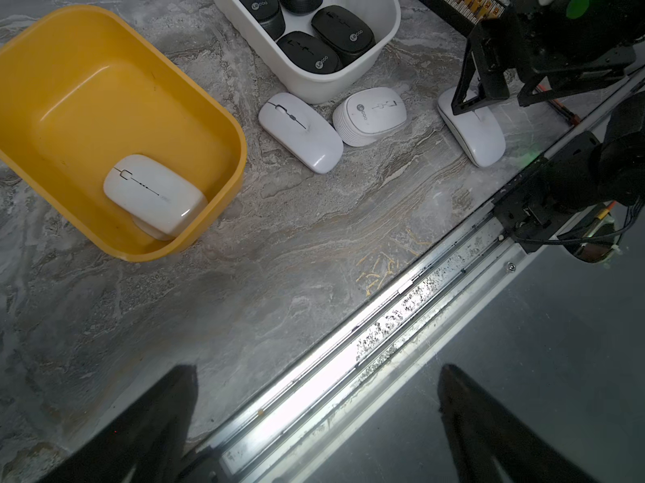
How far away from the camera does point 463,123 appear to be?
35.9 cm

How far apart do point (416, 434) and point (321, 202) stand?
264mm

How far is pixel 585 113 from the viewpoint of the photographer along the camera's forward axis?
406 millimetres

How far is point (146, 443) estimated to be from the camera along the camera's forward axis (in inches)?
2.92

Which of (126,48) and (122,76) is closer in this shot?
(126,48)

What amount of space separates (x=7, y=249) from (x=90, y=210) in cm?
10.3

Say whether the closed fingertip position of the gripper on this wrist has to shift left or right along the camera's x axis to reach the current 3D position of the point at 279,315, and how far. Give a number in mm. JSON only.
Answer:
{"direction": "left", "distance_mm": 46}

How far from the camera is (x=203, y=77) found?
33.3cm

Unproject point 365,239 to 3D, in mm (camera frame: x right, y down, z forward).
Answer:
(52, -3, 332)

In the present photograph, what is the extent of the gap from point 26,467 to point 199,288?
0.679 feet

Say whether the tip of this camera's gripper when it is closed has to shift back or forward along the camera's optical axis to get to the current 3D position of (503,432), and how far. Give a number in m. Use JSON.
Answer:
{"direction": "back", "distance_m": 0.028}

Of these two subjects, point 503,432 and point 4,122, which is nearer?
point 503,432

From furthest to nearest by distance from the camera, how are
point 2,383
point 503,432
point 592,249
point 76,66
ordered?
1. point 592,249
2. point 76,66
3. point 2,383
4. point 503,432

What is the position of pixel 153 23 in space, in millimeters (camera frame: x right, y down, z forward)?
(-219, -264, 335)

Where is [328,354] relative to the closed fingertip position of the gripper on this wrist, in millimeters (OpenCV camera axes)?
(8, 71, 209)

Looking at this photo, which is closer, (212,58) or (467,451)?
(467,451)

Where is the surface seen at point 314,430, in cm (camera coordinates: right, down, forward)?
(-0.9, 18.5, 29.2)

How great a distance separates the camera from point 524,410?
1.059 ft

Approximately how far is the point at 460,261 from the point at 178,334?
33.8 centimetres

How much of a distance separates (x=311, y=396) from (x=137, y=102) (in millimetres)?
378

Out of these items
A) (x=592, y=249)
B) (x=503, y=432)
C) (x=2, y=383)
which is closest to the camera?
(x=503, y=432)

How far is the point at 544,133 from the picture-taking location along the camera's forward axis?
39.1cm

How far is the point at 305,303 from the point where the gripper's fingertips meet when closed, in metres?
0.21

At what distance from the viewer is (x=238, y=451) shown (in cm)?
27.9

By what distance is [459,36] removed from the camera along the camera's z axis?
0.40 meters

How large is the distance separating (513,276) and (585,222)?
0.12 m

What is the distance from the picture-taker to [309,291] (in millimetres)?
313
